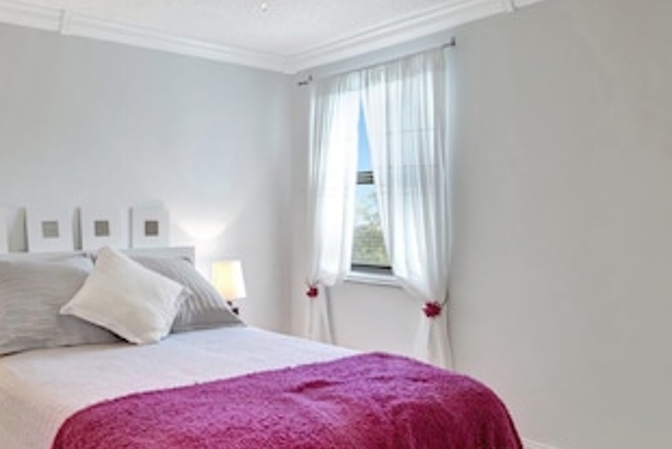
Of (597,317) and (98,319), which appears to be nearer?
(98,319)

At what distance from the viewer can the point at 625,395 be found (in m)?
3.20

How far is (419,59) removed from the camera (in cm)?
385

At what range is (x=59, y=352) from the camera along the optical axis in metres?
2.53

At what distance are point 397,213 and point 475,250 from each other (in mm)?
513

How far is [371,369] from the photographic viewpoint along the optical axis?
2.41 meters

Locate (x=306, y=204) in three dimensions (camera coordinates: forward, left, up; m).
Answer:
(4.60, 0.25, 0.14)

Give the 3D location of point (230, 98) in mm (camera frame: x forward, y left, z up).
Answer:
(4330, 766, 895)

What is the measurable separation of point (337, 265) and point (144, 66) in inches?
73.1

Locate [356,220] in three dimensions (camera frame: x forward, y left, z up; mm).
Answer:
(4311, -105, 30)

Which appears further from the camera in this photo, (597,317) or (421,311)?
(421,311)

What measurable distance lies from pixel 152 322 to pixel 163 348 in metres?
0.17

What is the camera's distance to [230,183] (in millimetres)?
4347

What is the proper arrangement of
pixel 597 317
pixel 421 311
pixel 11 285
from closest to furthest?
pixel 11 285 < pixel 597 317 < pixel 421 311

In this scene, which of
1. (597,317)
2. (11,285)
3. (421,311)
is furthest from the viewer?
(421,311)

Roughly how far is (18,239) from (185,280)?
3.21 ft

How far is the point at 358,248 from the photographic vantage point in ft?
14.2

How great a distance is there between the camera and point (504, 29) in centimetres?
356

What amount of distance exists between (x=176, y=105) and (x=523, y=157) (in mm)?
2116

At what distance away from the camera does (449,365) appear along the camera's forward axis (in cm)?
377

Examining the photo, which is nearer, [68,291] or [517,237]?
[68,291]

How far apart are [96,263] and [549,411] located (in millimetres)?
2427

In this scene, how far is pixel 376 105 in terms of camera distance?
13.4ft
